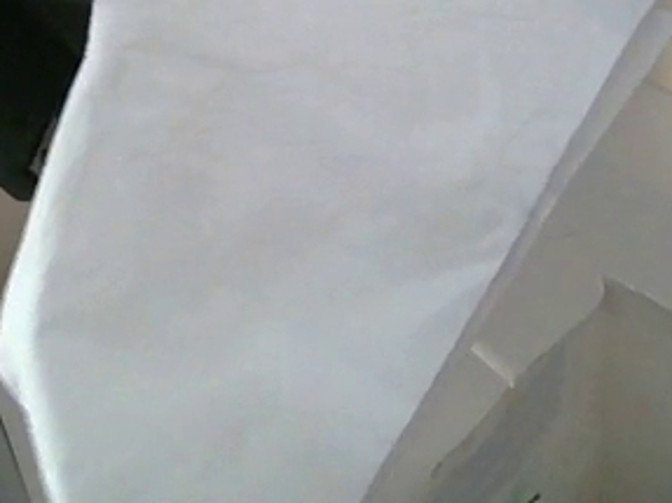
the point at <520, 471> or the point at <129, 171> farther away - the point at <520, 471>
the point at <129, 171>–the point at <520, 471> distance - 23.3 cm
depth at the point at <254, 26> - 18.5 cm
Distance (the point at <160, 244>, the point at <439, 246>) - 5.3 cm
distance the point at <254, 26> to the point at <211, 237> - 4.5 cm
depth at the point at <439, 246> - 17.2 cm
